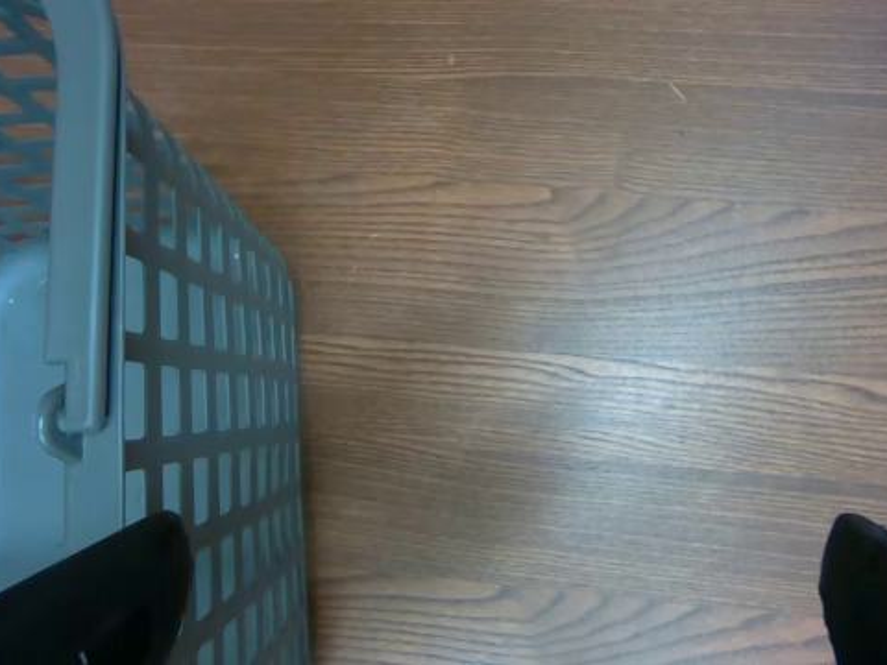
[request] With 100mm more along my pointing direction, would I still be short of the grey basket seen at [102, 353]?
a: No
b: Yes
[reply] a
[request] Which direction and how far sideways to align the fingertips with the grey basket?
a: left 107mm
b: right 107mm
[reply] a
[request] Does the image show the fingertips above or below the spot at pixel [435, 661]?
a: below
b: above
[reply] b
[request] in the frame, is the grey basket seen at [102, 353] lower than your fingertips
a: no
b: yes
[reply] a
